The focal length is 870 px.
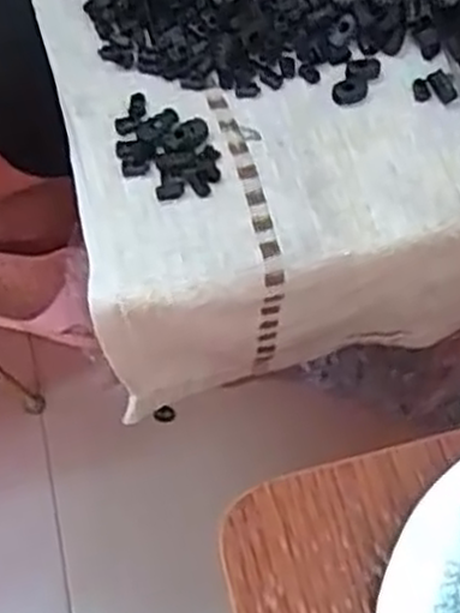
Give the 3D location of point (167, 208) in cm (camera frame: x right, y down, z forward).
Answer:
(-3.5, -5.6, 48.4)

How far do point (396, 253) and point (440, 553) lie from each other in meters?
0.181

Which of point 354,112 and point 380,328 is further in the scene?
point 380,328

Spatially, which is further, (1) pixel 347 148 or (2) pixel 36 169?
(2) pixel 36 169

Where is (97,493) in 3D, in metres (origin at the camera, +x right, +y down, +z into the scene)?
(-0.136, 0.191, 0.939)

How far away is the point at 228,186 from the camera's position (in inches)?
19.34

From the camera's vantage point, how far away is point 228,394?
935 millimetres

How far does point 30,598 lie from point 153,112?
1.993 feet

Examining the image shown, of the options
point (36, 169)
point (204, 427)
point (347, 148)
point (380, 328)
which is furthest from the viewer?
point (204, 427)

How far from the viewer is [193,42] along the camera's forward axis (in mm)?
523

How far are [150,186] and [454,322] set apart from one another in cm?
23.6

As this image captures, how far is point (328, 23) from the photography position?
532mm

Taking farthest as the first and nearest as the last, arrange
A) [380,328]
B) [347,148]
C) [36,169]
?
[36,169] > [380,328] > [347,148]

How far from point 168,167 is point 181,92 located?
0.060 metres

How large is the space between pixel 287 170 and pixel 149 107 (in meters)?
0.091

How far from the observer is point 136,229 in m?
0.478

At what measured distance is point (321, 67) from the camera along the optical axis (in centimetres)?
52.5

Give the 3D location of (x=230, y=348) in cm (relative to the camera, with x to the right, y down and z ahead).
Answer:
(0.1, 2.4, 53.5)

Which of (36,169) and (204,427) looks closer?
(36,169)

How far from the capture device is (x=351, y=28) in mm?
532

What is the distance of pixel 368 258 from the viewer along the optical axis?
18.90 inches

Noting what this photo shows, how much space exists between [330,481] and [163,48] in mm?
282

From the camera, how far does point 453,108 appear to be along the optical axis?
1.694 ft
